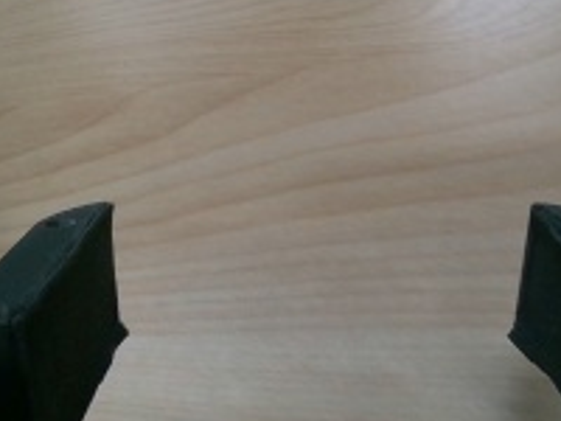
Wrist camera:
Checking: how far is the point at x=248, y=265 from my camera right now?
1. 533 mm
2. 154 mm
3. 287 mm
2. 154 mm
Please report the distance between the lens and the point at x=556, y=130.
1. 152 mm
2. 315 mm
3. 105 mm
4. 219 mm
1. 152 mm
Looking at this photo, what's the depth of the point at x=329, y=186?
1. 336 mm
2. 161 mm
2. 161 mm
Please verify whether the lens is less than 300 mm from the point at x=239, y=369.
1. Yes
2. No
1. Yes
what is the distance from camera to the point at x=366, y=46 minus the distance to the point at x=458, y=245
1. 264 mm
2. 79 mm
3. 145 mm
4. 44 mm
4. 44 mm
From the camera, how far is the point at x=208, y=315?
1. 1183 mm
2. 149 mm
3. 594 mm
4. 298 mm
2. 149 mm
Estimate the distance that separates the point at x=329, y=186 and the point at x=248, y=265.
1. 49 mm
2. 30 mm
2. 30 mm
